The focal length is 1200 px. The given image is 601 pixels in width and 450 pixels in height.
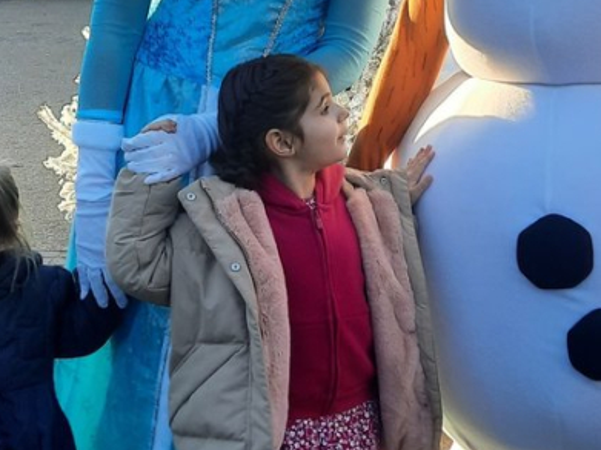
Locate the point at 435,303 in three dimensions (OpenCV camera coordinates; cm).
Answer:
(24, 14, 209)

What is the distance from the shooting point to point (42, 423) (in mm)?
2193

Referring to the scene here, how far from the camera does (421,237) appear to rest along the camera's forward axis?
2103 mm

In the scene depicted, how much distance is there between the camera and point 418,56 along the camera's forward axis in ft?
7.48

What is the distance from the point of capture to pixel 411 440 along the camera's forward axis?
6.88 feet

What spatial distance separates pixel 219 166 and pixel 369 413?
0.51m

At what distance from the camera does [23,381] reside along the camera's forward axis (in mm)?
2183

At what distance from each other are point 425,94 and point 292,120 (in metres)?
0.44

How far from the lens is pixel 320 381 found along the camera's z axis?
2040 mm

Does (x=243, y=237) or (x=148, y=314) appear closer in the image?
(x=243, y=237)

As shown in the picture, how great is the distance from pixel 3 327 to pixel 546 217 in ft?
3.16

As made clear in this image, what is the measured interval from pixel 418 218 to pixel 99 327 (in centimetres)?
61

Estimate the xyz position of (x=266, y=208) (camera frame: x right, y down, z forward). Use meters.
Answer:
(-0.06, -0.03, 2.03)

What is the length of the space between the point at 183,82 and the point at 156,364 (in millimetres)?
530

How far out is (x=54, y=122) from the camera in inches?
135

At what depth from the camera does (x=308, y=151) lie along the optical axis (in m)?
1.97

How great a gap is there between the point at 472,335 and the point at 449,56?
68 centimetres

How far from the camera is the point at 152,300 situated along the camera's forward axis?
2013 millimetres

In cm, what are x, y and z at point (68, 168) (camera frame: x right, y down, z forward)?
(-64, -16, 337)
